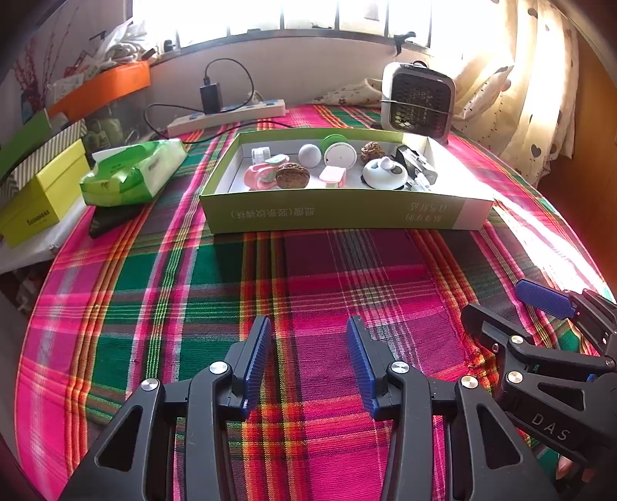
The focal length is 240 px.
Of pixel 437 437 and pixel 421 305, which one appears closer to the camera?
pixel 437 437

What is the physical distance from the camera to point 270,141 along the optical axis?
0.253 m

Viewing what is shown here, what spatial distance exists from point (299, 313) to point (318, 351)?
25 millimetres

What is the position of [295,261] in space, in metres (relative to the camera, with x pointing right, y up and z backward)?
(-0.008, 0.001, -0.159)

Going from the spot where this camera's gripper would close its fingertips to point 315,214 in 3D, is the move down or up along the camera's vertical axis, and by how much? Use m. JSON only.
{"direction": "up", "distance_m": 0.068}

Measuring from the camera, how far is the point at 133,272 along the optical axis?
0.154 meters

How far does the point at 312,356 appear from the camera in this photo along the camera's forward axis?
117mm

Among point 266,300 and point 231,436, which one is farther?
point 266,300

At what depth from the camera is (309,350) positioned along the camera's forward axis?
11.9cm

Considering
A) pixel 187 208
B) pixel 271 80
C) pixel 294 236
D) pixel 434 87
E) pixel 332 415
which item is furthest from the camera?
pixel 271 80

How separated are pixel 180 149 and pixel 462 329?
322 mm

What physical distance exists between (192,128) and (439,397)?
0.540 metres

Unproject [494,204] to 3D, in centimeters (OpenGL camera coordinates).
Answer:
(22.6, 7.1, -21.6)

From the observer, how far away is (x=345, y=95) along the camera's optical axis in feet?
1.542

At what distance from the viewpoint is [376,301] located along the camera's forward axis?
13.8 centimetres

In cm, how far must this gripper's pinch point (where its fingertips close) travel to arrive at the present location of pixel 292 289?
2.5

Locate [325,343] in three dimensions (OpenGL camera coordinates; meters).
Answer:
(0.009, -0.044, -0.121)

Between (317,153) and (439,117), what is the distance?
227mm

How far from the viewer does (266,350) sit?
0.102 m

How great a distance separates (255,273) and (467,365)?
0.146m

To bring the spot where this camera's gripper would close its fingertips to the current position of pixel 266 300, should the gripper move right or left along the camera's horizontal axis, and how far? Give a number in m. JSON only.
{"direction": "left", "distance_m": 0.025}

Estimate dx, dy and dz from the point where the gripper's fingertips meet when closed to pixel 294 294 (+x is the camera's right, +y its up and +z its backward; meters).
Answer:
(-0.008, 0.015, -0.012)

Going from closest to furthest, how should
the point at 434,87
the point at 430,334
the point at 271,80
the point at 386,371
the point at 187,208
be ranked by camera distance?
1. the point at 386,371
2. the point at 430,334
3. the point at 187,208
4. the point at 434,87
5. the point at 271,80

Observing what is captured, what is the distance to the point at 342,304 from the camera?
0.137m

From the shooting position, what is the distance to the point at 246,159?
263 mm
